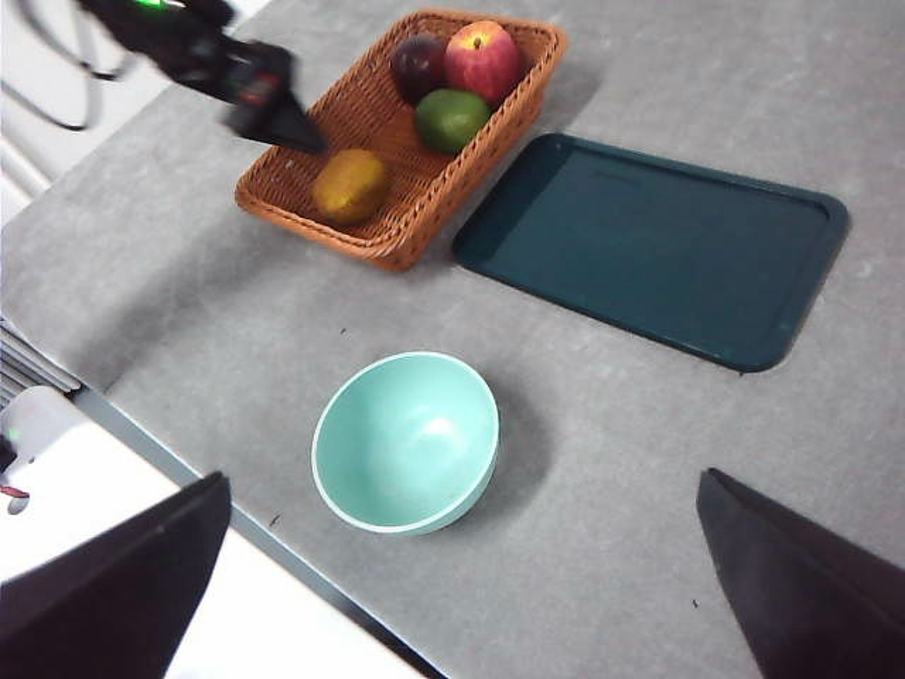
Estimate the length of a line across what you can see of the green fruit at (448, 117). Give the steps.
Physical size ~ 6.2 cm
Endpoints: (423, 143), (473, 93)
Size in the image = sqrt((473 - 423)**2 + (143 - 93)**2) = 71 px
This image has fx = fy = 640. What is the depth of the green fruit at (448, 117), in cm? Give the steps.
Distance from the camera = focal length * physical size / size in the image = 640 * 6.2 / 71 = 55.9 cm
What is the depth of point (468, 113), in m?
0.552
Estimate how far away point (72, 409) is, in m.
0.543
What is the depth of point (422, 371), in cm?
43.0
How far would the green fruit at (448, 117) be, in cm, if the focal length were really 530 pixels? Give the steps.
Distance from the camera = focal length * physical size / size in the image = 530 * 6.2 / 71 = 46.3 cm
